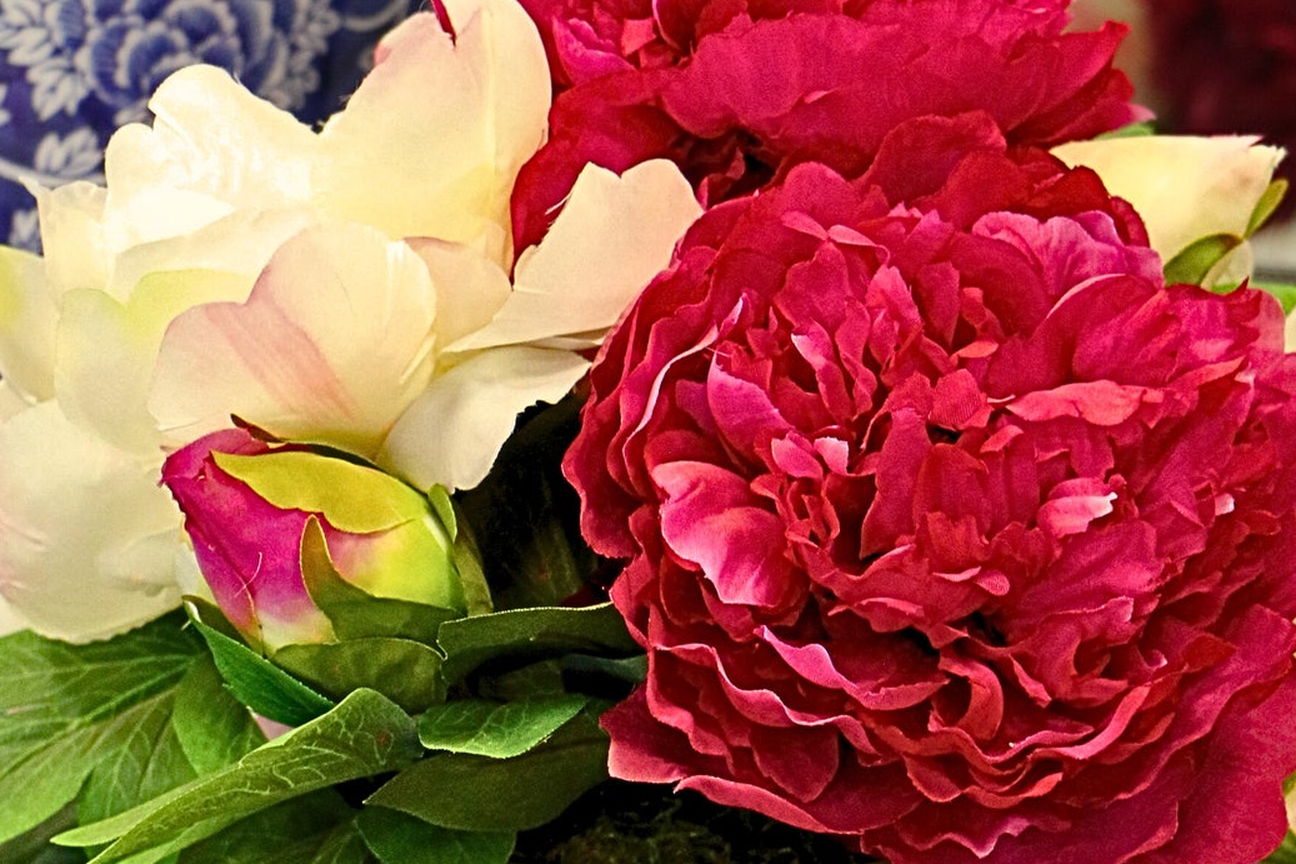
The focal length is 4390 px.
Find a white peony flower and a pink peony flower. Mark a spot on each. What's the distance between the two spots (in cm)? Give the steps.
White peony flower: pixel (284, 304), depth ≈ 78.6 cm
Pink peony flower: pixel (964, 530), depth ≈ 75.6 cm
Difference across the image ≈ 12.7 cm
Depth difference = 78.6 - 75.6 = 3.0 cm
Total distance = sqrt(difference across the image^2 + depth difference^2) = sqrt(12.7^2 + 3.0^2) = 13.0 cm
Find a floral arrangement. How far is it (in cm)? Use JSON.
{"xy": [690, 478], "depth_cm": 76.4}
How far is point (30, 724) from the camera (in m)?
0.877
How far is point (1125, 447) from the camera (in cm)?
76.6
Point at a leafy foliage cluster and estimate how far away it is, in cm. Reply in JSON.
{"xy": [259, 783], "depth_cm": 79.7}
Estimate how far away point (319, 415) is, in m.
0.807
